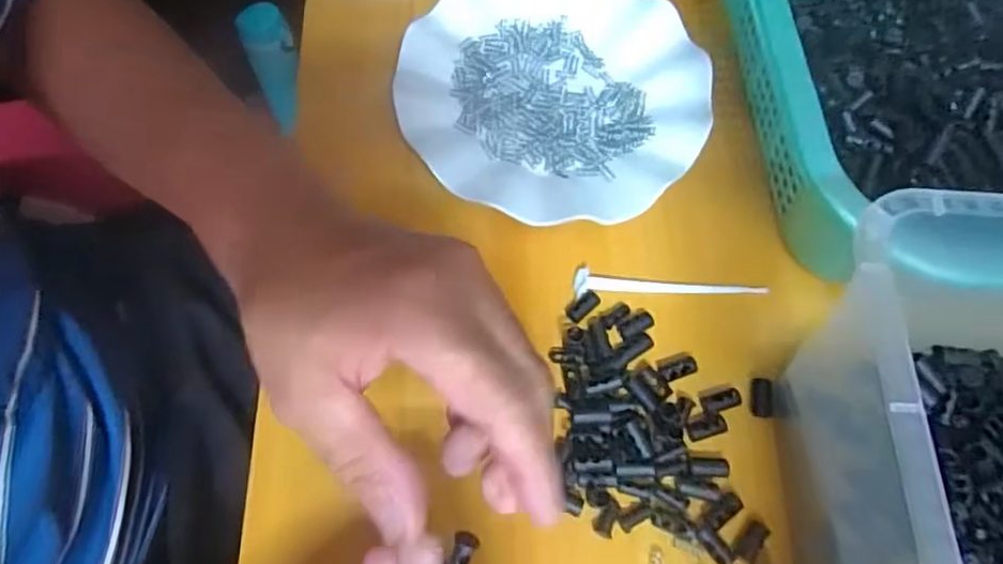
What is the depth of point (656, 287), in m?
0.36
